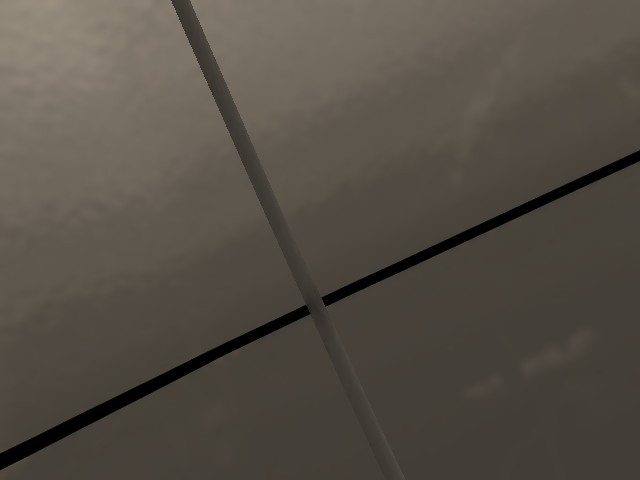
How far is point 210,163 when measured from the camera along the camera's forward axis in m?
0.031

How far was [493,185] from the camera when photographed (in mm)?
32

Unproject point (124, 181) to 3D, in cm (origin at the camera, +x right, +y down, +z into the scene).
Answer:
(-1.3, -0.4, 2.8)

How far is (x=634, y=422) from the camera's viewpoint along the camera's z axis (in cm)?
2.9

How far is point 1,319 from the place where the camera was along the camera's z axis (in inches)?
0.89

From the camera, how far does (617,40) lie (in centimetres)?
3.3

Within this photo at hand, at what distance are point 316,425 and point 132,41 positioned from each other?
30 mm

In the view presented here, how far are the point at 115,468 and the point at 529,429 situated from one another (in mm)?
26

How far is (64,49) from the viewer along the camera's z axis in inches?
1.08

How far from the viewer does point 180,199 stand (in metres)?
0.030

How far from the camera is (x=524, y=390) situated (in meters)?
0.030

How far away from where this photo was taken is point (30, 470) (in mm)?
21

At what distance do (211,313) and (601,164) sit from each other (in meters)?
0.031

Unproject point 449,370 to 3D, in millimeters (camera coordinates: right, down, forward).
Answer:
(9, 9, 31)

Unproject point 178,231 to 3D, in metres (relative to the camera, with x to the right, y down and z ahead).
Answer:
(-0.010, -0.001, 0.030)

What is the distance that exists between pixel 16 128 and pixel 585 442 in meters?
0.041

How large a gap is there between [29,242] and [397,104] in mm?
26
